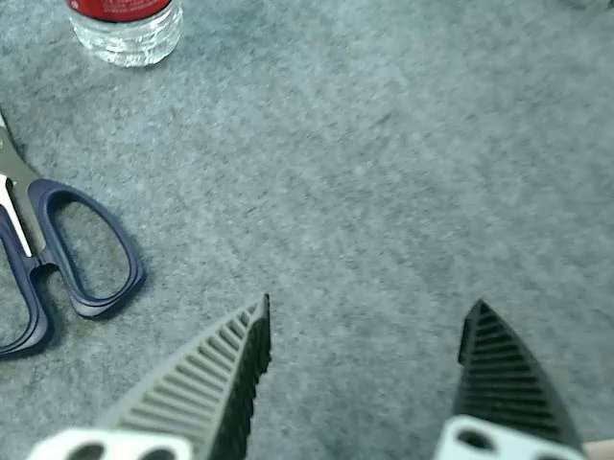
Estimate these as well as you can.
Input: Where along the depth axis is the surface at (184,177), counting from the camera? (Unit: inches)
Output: 8.8 inches.
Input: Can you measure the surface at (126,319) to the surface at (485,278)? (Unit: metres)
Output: 0.192 metres.
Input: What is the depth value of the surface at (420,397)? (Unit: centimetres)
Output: 22.5 centimetres.
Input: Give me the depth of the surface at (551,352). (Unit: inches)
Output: 9.7 inches.
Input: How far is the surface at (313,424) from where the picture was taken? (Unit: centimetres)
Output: 21.1 centimetres.
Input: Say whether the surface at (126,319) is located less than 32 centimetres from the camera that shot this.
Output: Yes.
